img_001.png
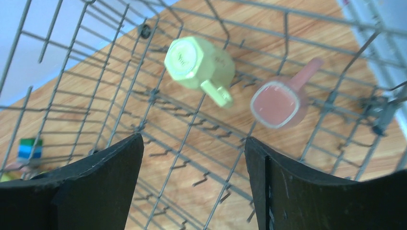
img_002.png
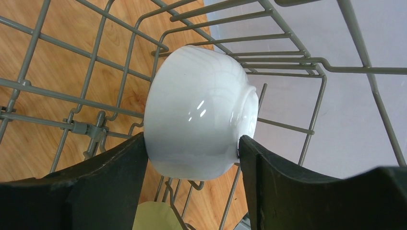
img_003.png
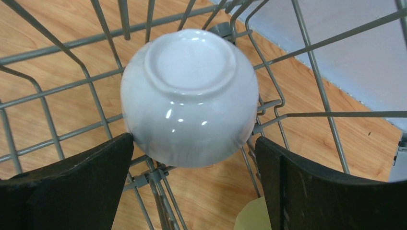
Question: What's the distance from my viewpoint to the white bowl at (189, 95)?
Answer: Depth: 11 centimeters.

